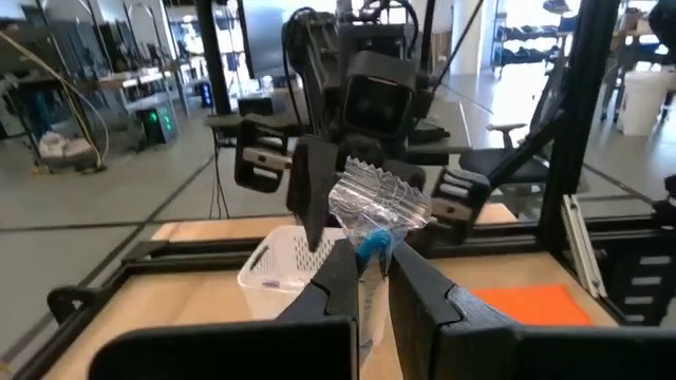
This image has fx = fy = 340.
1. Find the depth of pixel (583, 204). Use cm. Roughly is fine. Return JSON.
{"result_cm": 231}
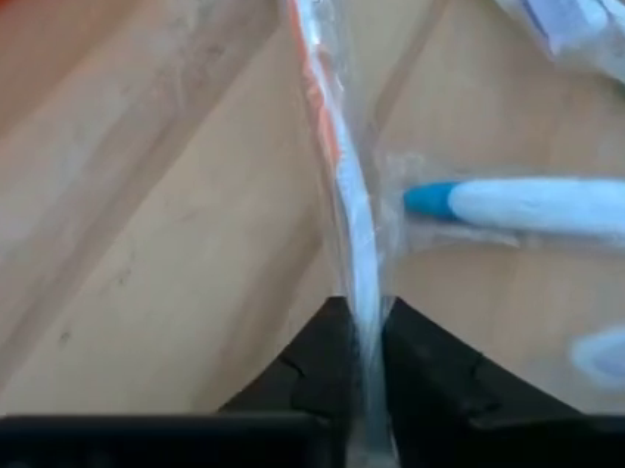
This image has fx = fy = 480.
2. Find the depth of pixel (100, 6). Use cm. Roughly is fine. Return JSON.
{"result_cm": 15}
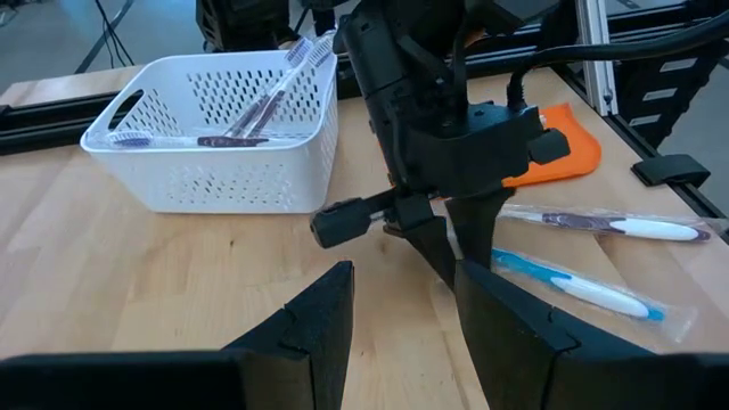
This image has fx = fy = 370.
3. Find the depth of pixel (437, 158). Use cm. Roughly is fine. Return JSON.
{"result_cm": 20}
